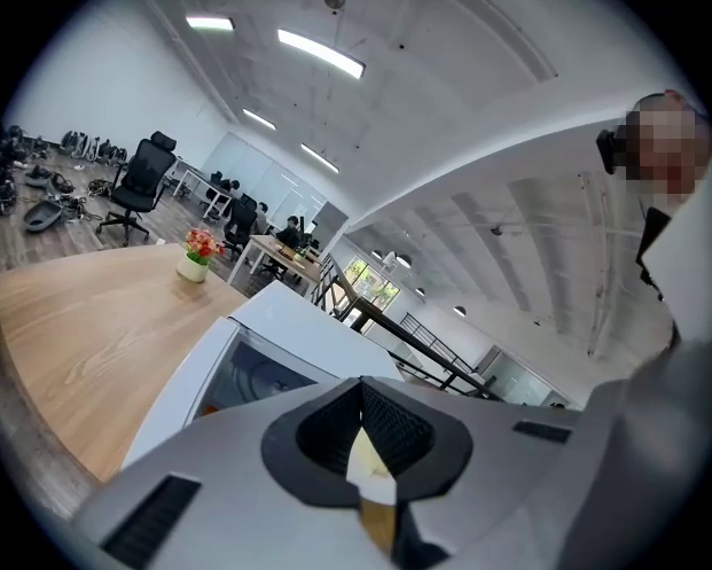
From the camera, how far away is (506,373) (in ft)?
14.38

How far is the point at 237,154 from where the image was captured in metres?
3.72

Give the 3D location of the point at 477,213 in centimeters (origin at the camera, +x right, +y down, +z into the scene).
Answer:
(236.6, -140.3, 285.4)

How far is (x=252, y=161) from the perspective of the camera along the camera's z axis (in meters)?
3.95

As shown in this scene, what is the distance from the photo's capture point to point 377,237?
20.424 feet

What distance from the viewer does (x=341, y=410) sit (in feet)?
0.27

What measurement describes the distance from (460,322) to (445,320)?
60.5 centimetres

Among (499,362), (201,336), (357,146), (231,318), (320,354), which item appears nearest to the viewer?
(231,318)

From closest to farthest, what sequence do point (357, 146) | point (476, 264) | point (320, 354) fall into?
point (320, 354)
point (357, 146)
point (476, 264)

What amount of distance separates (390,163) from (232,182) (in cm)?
430.4

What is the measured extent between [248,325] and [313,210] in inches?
211.90

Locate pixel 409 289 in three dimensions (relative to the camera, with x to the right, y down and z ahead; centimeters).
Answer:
(195.2, 16.3, 611.1)

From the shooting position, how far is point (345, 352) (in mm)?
373

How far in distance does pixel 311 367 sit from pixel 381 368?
225 millimetres

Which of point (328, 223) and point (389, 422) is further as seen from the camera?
point (328, 223)

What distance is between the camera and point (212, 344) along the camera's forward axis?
0.518 ft

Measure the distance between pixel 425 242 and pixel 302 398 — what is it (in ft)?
18.24

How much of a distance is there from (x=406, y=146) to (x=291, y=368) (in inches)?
145.40

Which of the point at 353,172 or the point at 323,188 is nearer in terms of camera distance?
the point at 353,172

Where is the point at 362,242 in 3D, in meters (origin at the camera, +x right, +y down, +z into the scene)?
(0.247, -1.528, 6.120)

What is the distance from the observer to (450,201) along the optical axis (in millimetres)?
3086

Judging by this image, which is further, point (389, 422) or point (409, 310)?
point (409, 310)

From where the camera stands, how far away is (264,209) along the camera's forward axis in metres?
2.81
